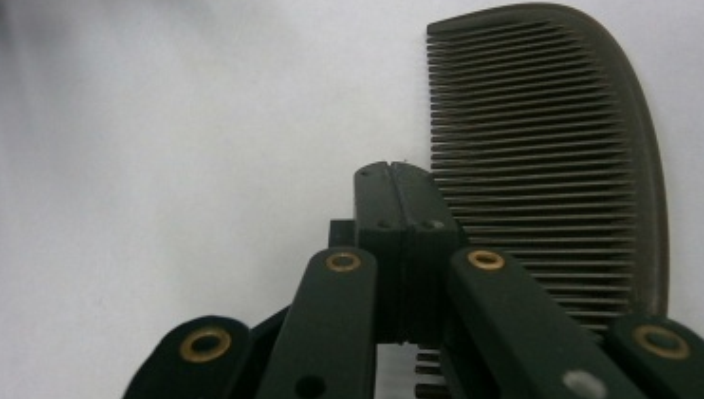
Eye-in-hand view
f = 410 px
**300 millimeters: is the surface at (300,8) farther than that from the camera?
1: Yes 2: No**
2

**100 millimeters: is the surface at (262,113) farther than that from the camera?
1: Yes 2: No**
1

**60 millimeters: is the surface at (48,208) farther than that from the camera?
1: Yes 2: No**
1

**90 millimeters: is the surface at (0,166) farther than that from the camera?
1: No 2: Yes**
2

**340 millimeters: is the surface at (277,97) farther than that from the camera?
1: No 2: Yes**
1

